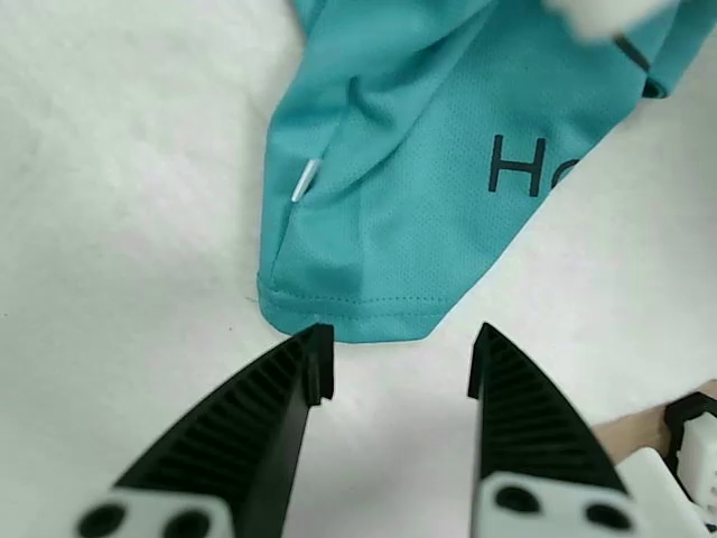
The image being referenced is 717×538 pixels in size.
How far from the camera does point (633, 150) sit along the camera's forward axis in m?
0.168

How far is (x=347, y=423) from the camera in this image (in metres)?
0.216

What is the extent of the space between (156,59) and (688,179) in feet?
0.602

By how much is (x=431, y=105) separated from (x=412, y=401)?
11.7cm

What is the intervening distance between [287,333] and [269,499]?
112mm

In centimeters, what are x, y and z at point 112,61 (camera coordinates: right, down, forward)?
(-8.4, -7.1, 17.3)

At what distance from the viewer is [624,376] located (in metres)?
0.197

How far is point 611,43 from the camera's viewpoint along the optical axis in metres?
0.150

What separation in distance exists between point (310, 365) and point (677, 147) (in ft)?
0.460

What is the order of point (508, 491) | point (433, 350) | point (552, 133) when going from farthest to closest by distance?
point (433, 350) > point (552, 133) > point (508, 491)

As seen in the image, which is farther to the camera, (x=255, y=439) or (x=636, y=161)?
(x=636, y=161)

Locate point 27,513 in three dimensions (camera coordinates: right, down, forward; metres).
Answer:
(-0.166, 0.124, 0.254)

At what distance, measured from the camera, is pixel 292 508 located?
0.770ft

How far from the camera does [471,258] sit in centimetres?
18.3

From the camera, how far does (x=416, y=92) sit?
0.164 m

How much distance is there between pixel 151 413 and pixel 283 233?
10.9 centimetres

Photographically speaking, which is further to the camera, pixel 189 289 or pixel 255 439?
pixel 189 289

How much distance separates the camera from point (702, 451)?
18.9 cm

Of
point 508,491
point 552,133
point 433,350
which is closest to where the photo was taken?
point 508,491

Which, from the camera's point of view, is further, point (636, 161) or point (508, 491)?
point (636, 161)

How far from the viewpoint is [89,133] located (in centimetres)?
18.3

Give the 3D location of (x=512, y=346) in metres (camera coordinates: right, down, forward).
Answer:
(0.037, 0.019, 0.121)

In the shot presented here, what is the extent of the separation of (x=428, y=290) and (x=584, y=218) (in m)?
0.060
